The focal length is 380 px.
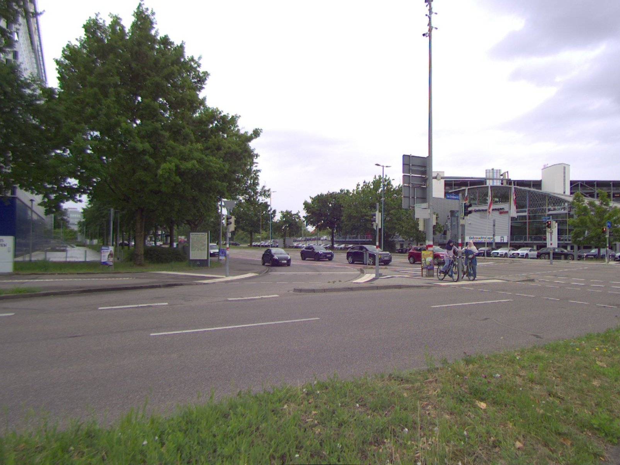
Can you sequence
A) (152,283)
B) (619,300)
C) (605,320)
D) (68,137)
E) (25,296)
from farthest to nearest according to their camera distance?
1. (68,137)
2. (152,283)
3. (25,296)
4. (619,300)
5. (605,320)

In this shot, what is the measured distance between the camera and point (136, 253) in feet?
84.4

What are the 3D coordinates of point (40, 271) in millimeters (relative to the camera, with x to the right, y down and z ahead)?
(-11339, 1558, 16486)

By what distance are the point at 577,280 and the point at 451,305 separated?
1015 centimetres

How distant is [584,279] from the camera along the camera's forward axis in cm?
1566

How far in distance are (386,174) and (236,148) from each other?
138ft

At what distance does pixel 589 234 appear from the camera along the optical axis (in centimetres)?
3708

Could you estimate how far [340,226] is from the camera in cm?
7214

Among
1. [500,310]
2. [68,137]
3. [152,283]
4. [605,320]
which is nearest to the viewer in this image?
[605,320]

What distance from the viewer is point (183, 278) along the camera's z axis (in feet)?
51.9

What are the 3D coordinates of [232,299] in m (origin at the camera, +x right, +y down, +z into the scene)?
(-1.95, 1.61, 9.64)

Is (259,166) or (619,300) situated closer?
(619,300)

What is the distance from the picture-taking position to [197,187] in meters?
25.9

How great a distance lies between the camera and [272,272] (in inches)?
817

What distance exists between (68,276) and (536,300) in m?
15.8

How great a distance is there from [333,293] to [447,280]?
602cm

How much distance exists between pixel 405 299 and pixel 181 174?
56.8 feet

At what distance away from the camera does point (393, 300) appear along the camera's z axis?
9.48m

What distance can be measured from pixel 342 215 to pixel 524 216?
29.5m

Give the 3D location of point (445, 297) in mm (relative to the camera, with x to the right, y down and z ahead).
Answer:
(3600, 1654, 10012)

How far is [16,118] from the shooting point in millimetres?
18863

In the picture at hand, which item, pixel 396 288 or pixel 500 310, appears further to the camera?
pixel 396 288

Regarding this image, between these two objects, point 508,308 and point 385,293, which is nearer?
point 508,308
